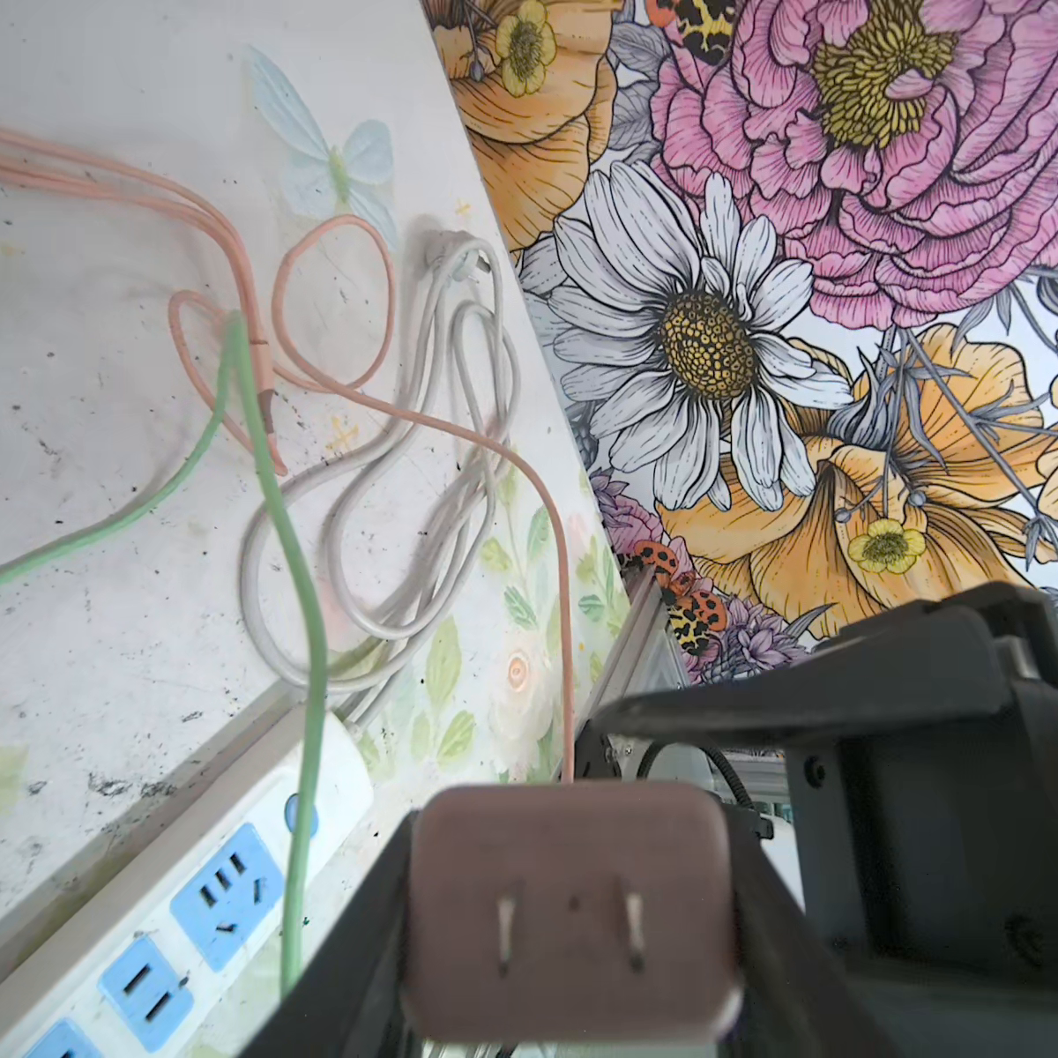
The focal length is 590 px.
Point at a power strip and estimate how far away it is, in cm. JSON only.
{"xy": [119, 986], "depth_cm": 18.9}
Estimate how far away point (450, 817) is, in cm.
7.8
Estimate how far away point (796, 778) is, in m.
0.162
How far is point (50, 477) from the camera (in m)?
0.217
